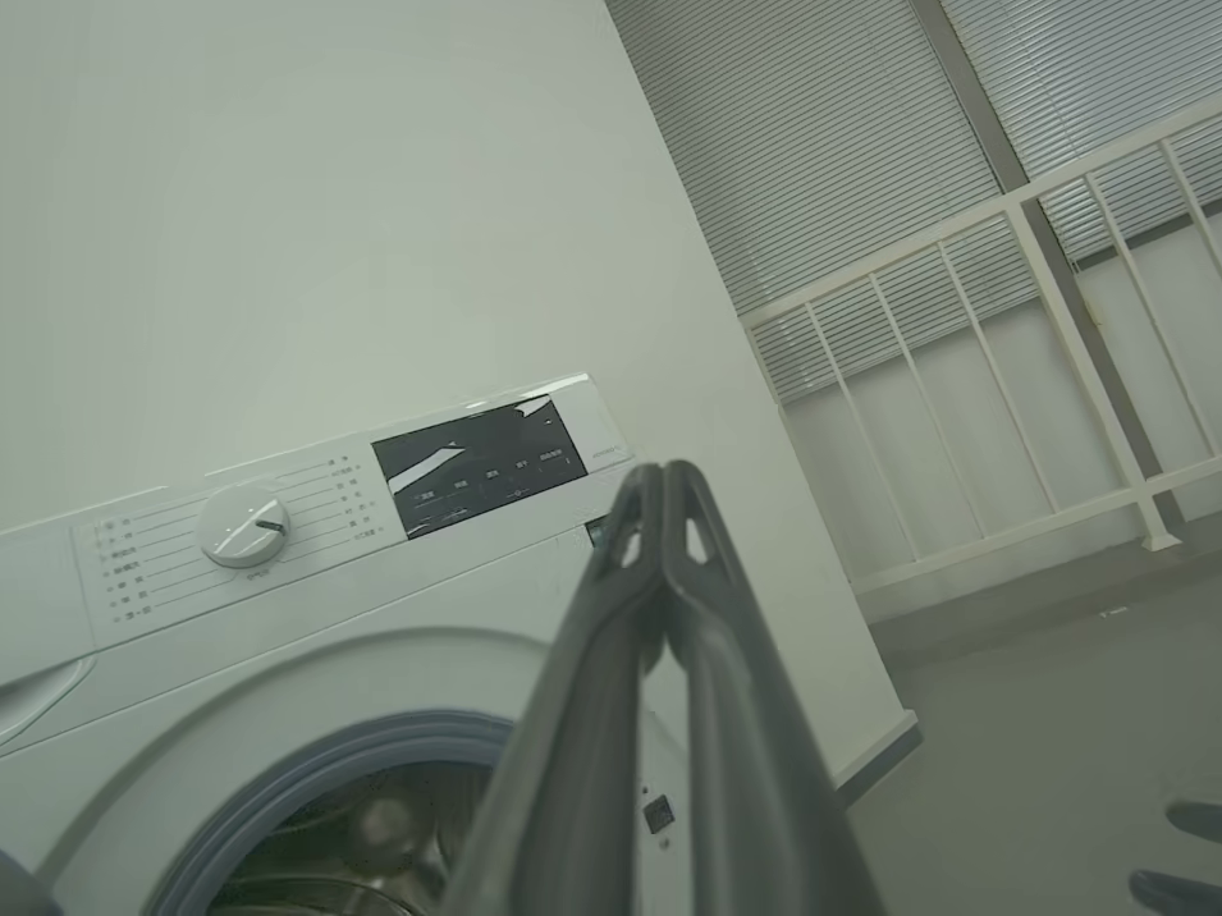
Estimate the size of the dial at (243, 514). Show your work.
True span ≈ 5.7 cm
Edges: (243, 485), (243, 568)
Span in the image = 568 − 485 = 83 px
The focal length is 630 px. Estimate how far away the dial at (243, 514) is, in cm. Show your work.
Depth = focal length × true span ÷ span in the image = 630 × 5.7 ÷ 83 = 43.3 cm
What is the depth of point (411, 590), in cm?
46.7
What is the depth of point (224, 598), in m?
0.418
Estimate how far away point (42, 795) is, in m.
0.351
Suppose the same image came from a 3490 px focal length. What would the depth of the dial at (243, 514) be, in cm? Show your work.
Depth = focal length × true span ÷ span in the image = 3490 × 5.7 ÷ 83 = 239.7 cm
